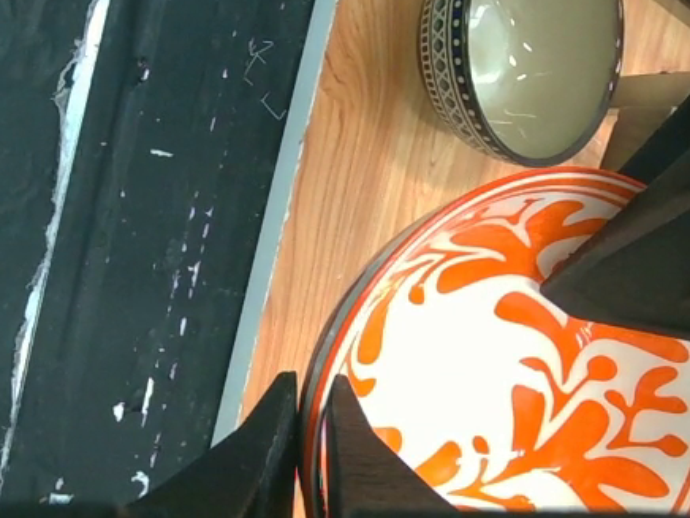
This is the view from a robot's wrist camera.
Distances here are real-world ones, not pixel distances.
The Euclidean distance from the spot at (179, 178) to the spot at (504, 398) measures 6 in.
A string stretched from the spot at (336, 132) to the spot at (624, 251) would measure 7 in.
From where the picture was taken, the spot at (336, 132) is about 12 in away.
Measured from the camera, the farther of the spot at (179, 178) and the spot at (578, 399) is the spot at (179, 178).
